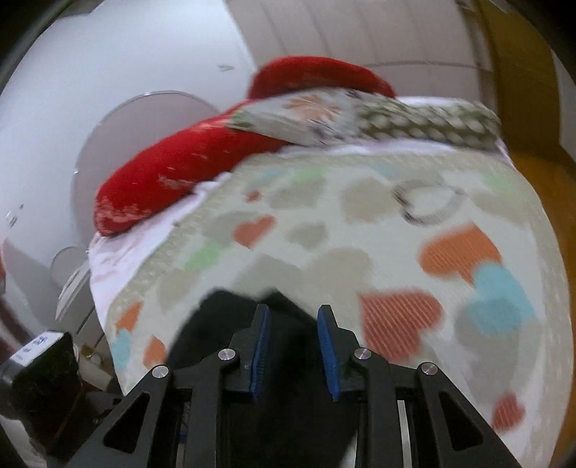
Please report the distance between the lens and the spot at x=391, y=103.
0.476 meters
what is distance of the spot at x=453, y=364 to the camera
0.147 meters
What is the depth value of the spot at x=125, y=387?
0.249 meters
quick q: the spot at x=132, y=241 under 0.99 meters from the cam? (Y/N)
Y
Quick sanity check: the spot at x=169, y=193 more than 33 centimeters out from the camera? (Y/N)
Y
